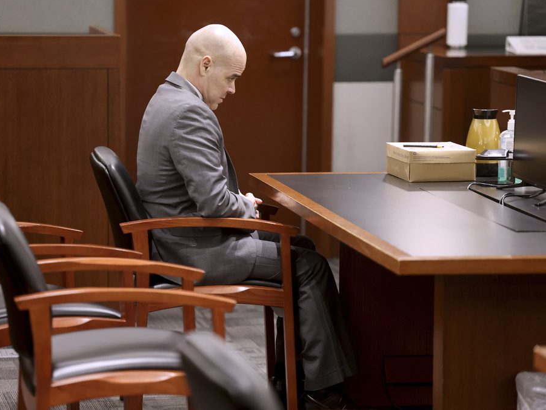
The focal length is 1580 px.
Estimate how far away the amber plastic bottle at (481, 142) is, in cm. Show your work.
Endpoints: (484, 109), (480, 176)
Physical span ≈ 24.3 cm
Apparent span = √((484 − 480)² + (176 − 109)²) = 67 px
Depth = focal length × physical span / apparent span = 1580 × 24.3 / 67 = 573.0 cm
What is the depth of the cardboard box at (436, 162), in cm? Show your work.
Endpoints: (386, 162), (475, 162)
Physical span ≈ 29.5 cm
Apparent span = 475 − 386 = 89 px
Depth = focal length × physical span / apparent span = 1580 × 29.5 / 89 = 523.7 cm
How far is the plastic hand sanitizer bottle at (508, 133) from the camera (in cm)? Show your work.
Endpoints: (508, 109), (506, 149)
Physical span ≈ 14.2 cm
Apparent span = √((508 − 506)² + (149 − 109)²) = 40 px
Depth = focal length × physical span / apparent span = 1580 × 14.2 / 40 = 560.9 cm
